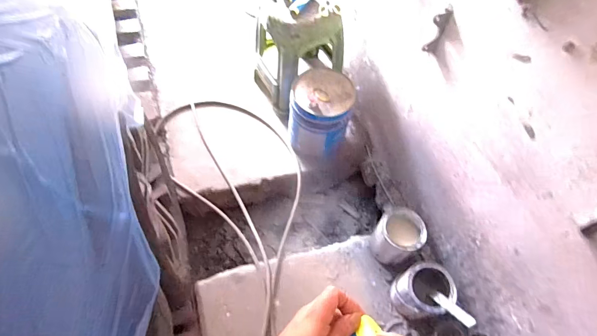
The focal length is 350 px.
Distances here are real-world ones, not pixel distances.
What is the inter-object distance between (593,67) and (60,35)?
0.979 m

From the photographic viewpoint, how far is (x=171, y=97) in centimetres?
178.0

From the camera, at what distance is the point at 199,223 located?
1566 millimetres

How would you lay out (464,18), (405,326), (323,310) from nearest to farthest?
1. (323,310)
2. (464,18)
3. (405,326)

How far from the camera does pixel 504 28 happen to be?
2.731ft

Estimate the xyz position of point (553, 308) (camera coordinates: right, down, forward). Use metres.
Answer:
(0.682, 0.375, 0.928)

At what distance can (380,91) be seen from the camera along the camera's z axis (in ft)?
4.907

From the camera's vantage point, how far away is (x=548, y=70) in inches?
29.96

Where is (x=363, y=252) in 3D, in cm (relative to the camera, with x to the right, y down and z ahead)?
(26.5, 34.1, 140.5)

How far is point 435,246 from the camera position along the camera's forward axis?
1368 millimetres

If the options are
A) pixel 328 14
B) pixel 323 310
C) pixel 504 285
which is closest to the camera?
pixel 323 310

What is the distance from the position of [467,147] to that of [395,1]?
584mm

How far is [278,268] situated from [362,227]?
572mm

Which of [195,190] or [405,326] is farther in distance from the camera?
[195,190]

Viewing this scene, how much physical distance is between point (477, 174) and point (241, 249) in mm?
1050

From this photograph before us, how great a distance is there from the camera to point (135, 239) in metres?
0.583

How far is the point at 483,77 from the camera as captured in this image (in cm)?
94.0

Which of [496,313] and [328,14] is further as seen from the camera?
[328,14]

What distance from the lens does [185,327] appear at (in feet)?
4.070

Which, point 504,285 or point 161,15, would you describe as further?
point 161,15

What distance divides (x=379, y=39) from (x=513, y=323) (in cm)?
110.9

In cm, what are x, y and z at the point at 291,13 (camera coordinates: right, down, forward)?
(-2.6, -61.2, 137.3)

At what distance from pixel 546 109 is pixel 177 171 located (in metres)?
1.355
